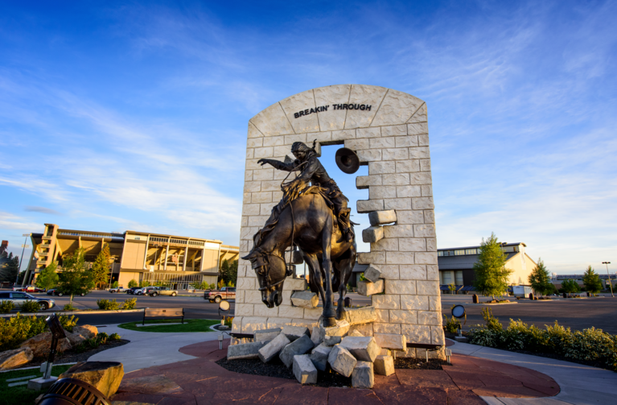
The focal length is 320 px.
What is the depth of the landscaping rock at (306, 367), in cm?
401.6
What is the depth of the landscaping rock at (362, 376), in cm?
385.0
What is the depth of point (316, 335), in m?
4.863
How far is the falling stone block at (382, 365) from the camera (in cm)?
441.8
